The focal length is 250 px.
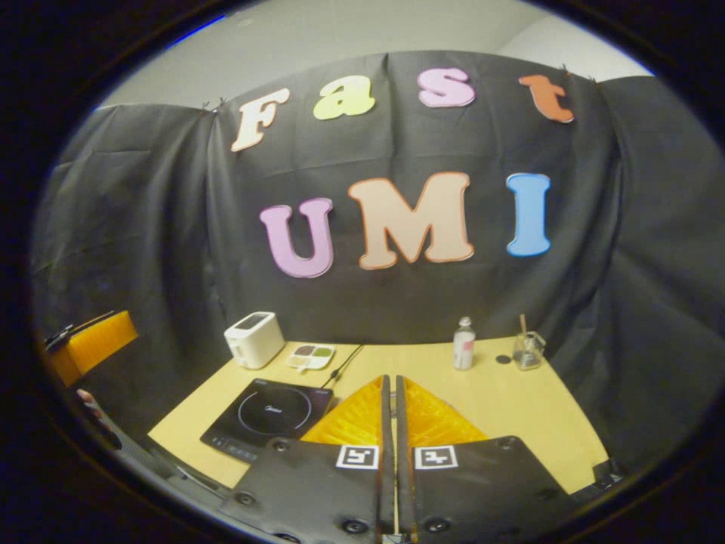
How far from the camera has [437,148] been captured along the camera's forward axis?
64.1cm

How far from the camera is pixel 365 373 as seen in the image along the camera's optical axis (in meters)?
0.668

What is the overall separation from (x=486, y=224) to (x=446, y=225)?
13.1 cm

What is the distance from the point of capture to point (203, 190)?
2.817 feet

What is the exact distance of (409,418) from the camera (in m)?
0.089

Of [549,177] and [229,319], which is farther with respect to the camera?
[229,319]

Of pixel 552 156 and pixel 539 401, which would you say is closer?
pixel 539 401

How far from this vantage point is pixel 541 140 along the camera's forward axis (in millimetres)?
539

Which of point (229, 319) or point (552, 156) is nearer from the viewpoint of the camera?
point (552, 156)

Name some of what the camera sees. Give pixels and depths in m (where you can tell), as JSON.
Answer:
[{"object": "bottle", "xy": [464, 345], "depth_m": 0.603}, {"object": "small dish", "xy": [311, 355], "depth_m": 0.738}, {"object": "glass", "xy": [529, 351]}, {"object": "cooktop", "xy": [268, 416], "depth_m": 0.410}, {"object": "toaster", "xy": [254, 338], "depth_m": 0.664}]

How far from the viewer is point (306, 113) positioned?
27.56 inches

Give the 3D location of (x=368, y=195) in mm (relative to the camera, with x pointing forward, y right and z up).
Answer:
(721, 15, 272)

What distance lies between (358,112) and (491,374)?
105.9cm

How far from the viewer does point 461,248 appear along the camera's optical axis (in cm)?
70.4

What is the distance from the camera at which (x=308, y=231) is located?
2.603 feet

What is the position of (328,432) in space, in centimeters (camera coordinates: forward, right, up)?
(8.0, -1.7, -7.6)

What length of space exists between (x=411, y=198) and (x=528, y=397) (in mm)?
737

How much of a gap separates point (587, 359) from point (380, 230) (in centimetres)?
103.2
